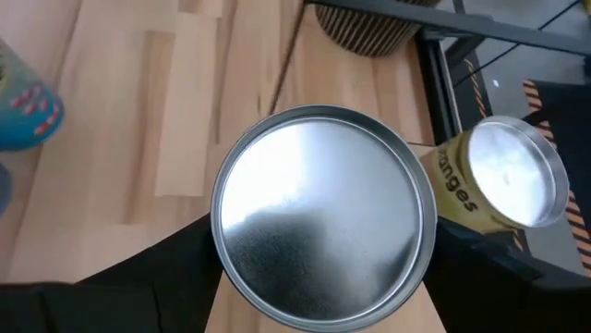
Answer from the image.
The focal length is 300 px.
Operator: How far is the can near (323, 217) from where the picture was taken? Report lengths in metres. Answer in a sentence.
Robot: The can near (323, 217) appears at a camera distance of 0.105 metres.
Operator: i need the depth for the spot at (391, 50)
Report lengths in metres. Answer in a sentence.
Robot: Looking through the camera, the spot at (391, 50) is about 0.364 metres away.
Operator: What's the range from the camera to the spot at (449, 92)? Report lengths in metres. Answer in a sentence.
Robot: The camera sees the spot at (449, 92) at a depth of 0.350 metres.
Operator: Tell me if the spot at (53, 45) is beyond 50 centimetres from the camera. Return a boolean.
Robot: False
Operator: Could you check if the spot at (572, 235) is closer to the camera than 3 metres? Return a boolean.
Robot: True
